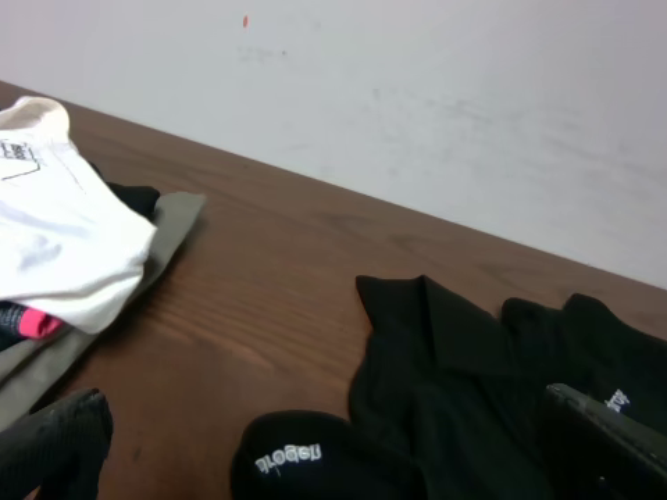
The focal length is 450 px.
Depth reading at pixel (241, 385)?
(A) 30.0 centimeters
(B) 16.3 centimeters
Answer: A
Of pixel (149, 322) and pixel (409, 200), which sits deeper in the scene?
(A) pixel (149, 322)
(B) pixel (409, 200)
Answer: B
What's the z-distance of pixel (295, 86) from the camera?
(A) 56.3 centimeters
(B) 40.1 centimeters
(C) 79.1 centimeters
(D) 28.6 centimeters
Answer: A
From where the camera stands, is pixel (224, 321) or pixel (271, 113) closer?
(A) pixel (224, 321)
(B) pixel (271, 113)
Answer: A
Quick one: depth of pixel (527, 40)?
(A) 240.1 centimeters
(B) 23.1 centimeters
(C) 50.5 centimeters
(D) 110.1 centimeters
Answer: C
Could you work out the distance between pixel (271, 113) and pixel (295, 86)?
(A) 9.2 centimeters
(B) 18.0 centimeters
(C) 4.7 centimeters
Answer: C
